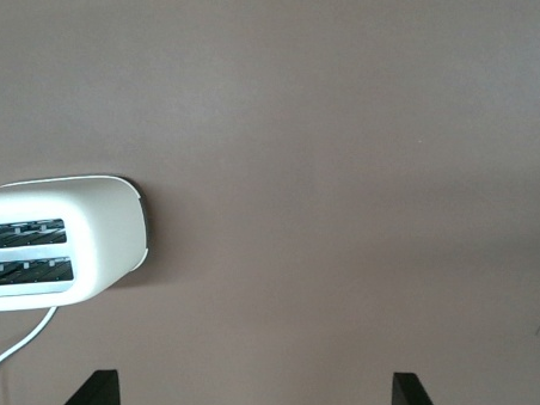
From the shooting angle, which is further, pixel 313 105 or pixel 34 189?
pixel 313 105

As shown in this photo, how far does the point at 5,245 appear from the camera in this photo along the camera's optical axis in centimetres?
53.1

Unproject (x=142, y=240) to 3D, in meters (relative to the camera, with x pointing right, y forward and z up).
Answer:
(-0.168, 0.617, -0.051)

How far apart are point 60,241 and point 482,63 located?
549mm

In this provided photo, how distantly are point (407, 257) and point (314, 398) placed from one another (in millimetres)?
249

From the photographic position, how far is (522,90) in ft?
1.91

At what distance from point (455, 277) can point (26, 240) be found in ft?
1.78

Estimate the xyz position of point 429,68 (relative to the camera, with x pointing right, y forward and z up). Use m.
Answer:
(0.203, 0.588, 0.169)

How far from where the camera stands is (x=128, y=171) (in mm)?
636

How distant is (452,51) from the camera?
22.94 inches

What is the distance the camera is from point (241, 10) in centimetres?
59.5

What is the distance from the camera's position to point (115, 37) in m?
0.61

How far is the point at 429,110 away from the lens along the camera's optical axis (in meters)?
0.59

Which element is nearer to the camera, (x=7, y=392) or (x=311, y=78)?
(x=311, y=78)

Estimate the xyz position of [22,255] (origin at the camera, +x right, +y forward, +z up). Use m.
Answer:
(-0.278, 0.523, -0.059)

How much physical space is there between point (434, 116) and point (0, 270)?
1.885 ft

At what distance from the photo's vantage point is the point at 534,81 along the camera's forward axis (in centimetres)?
58.0

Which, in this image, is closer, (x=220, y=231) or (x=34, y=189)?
(x=34, y=189)

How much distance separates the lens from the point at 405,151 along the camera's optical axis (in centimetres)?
60.4

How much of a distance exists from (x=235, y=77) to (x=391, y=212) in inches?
10.65

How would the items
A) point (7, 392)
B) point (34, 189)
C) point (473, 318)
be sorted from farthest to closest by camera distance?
point (7, 392)
point (473, 318)
point (34, 189)

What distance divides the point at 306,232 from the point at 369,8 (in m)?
0.29

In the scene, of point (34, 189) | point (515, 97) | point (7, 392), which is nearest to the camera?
point (34, 189)
